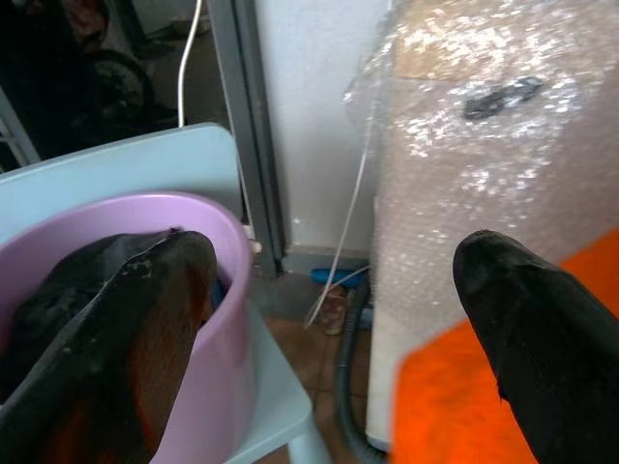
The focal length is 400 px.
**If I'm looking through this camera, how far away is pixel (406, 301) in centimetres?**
40.6 cm.

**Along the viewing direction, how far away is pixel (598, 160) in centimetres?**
27.1 cm.

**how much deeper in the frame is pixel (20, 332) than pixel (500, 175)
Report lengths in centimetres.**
16.4 cm.

